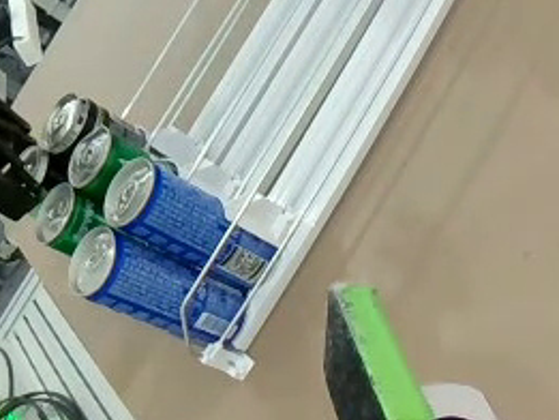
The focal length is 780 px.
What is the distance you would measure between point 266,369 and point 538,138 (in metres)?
0.255

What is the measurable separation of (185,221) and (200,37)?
353 mm

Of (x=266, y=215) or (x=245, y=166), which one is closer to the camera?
(x=266, y=215)

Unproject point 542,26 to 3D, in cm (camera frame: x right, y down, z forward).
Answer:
(19.0, -12.4, 52.3)

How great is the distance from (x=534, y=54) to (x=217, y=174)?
295mm

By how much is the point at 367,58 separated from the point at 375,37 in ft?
0.067

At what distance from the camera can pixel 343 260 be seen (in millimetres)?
567

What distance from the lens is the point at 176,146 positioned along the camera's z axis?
74.4 cm

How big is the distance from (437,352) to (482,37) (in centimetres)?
23.2

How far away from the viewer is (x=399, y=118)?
58.4 cm

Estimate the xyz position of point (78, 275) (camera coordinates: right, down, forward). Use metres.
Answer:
(-0.138, 0.047, 0.526)

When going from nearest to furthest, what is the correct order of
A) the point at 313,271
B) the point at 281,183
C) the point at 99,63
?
the point at 313,271 → the point at 281,183 → the point at 99,63

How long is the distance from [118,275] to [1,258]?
102.48 inches

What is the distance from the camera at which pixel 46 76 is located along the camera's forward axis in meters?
1.081

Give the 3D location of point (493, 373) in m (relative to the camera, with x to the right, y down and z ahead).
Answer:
(0.129, 0.099, 0.451)

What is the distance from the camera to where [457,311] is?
1.592 ft

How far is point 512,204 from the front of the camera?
0.489 meters

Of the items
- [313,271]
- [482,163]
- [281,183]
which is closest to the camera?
[482,163]

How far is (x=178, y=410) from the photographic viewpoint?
61.5 cm

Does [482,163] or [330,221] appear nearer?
[482,163]

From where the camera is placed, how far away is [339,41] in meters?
0.652

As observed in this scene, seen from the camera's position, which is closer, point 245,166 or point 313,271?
point 313,271

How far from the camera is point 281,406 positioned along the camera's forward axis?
55.1cm
